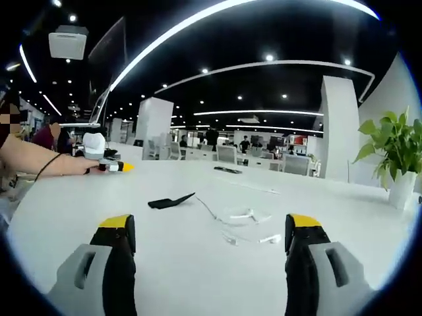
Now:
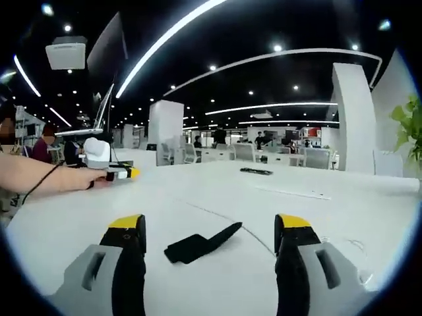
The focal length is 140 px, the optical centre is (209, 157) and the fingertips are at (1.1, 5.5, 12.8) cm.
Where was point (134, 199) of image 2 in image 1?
[124, 189]
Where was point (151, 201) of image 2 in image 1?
[140, 191]
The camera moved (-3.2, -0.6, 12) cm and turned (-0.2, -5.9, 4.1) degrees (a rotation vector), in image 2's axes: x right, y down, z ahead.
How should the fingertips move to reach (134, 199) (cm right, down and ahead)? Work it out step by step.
In image 1: (124, 189)
Lens distortion: too large to triangulate
Depth ≈ 25.3 cm
Right of the camera ≈ -15.7 cm
Down from the camera ≈ 8.9 cm
From the fingertips = (right, down, depth) - fingertips = (-15.7, 8.9, 25.3) - (1.1, 5.5, 12.8) = (-16.8, 3.4, 12.5) cm
Would the fingertips close on that exact spot? no
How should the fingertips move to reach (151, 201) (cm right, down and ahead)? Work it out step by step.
In image 1: (140, 191)
Lens distortion: too large to triangulate
Depth ≈ 25.5 cm
Right of the camera ≈ -11.7 cm
Down from the camera ≈ 9.0 cm
From the fingertips = (right, down, depth) - fingertips = (-11.7, 9.0, 25.5) - (1.1, 5.5, 12.8) = (-12.8, 3.5, 12.7) cm
Would the fingertips close on that exact spot? no
